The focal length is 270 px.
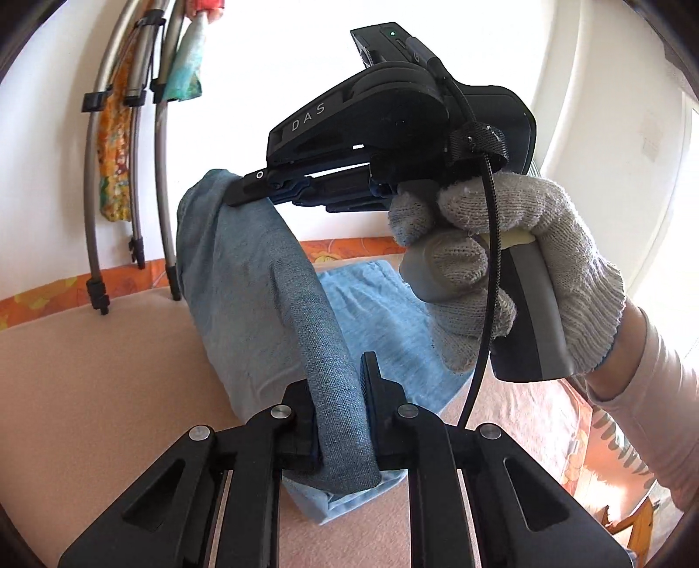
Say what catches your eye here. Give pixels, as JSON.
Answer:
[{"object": "pants", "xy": [271, 306]}]

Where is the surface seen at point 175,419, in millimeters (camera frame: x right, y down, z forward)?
(-145, 110, 179)

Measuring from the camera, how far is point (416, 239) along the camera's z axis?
11.0 centimetres

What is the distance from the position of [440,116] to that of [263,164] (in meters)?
0.364

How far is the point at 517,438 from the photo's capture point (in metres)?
0.246

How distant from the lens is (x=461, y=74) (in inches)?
16.94

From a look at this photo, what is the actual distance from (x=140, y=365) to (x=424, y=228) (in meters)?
0.276

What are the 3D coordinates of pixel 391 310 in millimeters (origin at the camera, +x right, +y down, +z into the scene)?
(66, 26, 373)

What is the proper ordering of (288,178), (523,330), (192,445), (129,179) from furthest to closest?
(129,179)
(288,178)
(523,330)
(192,445)

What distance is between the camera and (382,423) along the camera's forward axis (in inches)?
3.01

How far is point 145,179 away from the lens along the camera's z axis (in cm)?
27.1

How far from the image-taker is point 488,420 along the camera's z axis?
10.37 inches

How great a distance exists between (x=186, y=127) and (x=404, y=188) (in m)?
0.334

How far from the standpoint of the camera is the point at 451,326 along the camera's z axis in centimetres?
10.4

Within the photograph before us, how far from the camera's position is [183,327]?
0.263 meters

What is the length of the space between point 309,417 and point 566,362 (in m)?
0.110

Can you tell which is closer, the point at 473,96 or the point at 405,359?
the point at 473,96

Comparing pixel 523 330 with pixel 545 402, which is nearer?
pixel 523 330
